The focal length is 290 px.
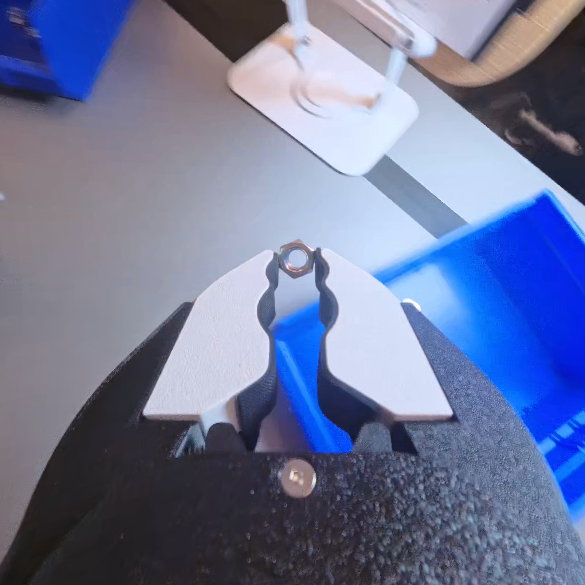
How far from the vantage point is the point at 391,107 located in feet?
1.258

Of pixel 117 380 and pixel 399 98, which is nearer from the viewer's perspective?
pixel 117 380

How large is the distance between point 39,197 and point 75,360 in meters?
0.188

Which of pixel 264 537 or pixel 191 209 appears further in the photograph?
pixel 191 209

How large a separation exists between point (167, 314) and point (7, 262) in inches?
6.86

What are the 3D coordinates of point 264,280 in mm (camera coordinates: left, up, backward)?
(10, 5, -106)

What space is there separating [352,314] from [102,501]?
0.227 ft

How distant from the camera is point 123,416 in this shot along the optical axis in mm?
66

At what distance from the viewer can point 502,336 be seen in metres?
0.336

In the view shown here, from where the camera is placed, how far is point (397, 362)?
0.248 feet

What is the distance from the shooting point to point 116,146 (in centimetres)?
34.5

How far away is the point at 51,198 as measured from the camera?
1.072 feet

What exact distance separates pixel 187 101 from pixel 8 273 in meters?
0.283

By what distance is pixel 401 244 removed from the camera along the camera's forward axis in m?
0.350

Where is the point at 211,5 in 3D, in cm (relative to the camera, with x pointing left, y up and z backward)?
(11.7, 42.0, -39.8)

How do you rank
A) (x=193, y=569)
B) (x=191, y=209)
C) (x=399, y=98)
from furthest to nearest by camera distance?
(x=399, y=98), (x=191, y=209), (x=193, y=569)

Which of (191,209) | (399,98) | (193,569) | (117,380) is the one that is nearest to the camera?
(193,569)

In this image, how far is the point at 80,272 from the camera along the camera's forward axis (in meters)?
0.314

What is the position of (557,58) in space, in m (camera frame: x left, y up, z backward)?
(-1.328, 1.173, -1.349)

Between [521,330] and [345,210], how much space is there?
248 mm

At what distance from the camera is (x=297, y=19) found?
0.338 metres

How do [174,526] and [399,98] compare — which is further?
[399,98]

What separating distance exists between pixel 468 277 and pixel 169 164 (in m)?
0.384
